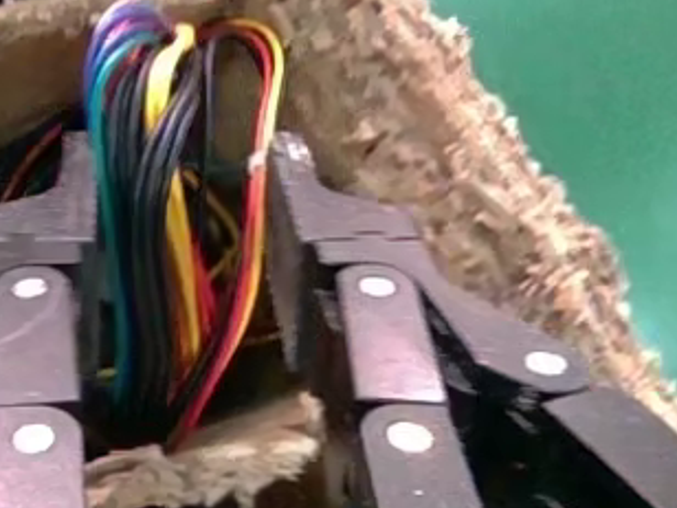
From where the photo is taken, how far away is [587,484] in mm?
96

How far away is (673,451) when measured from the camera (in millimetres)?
95

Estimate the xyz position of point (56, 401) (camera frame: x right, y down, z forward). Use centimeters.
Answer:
(-2.6, 1.4, 8.8)

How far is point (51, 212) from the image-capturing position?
12.2 cm

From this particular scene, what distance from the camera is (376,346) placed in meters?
0.101

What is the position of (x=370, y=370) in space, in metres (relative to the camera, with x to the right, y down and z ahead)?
(0.003, 0.011, 0.098)

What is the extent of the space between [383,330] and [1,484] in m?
0.043

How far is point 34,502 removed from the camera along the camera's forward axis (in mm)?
77

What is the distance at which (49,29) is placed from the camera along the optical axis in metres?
0.179

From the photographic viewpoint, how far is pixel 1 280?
0.104 m

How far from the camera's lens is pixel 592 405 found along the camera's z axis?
99 mm

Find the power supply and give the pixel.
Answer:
(170, 324)
